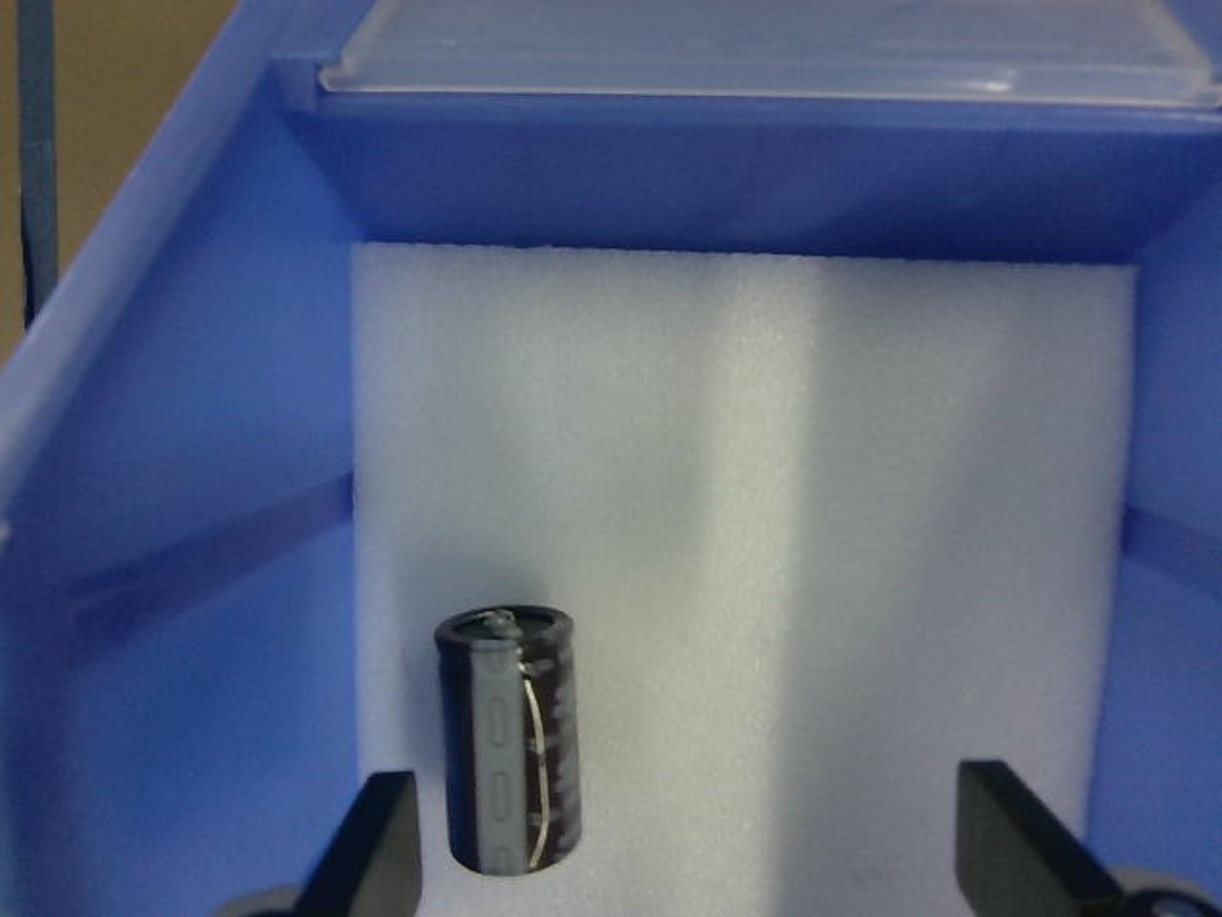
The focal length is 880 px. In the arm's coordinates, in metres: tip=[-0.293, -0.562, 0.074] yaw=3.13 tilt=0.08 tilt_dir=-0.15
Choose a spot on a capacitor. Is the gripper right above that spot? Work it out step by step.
Capacitor: pixel (506, 654)
Spot straight below the gripper: (683, 673)
Offset right in the image ≈ -0.040 m
Offset up in the image ≈ 0.013 m
Image right, in the arm's axes = (cos(yaw), sin(yaw)) = (cos(3.13), sin(3.13)) = (-1.000, 0.012)
Image up, in the arm's axes = (-sin(yaw), cos(yaw)) = (-0.012, -1.000)
Move = offset right · image right + offset up · image up = -0.040 · (-1.000, 0.012) + 0.013 · (-0.012, -1.000) = (0.040, -0.013) m
Goal = tip + move = (-0.293, -0.562) + (0.040, -0.013) = (-0.253, -0.575) m
Length of the move = √(0.040² + (-0.013)²) = 0.042 m
Lined up (within 0.02 m)? 0.042 ≥ 0.02, so no
